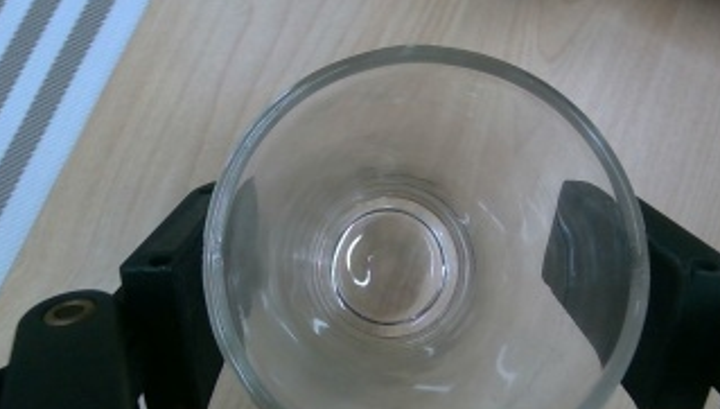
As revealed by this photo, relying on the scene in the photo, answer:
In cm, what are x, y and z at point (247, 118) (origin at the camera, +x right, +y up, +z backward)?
(-4.8, 3.7, -20.8)

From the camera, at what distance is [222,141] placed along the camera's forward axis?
20.7cm

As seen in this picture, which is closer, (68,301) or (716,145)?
(68,301)

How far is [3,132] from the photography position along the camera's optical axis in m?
0.21

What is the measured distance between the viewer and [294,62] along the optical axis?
0.693 ft

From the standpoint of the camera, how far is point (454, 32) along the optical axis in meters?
0.21

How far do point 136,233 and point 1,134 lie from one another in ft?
0.24

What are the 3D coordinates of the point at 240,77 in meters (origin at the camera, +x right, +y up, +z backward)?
(-0.052, 0.055, -0.210)

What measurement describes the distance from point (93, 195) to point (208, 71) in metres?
0.07

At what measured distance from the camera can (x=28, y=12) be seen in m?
0.21

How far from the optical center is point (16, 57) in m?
0.21

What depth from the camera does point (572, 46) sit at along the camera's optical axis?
21.2 centimetres

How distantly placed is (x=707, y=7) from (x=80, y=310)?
0.26 m

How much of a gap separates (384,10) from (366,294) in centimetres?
12.4

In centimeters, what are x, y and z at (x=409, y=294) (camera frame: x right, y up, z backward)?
(1.8, -3.2, -17.6)

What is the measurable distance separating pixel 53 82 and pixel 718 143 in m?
0.29

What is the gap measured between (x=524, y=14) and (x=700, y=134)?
91 millimetres

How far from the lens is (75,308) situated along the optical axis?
0.07 m

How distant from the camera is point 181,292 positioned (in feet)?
0.24

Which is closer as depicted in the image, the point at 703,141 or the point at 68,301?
the point at 68,301

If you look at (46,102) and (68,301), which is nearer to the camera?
(68,301)
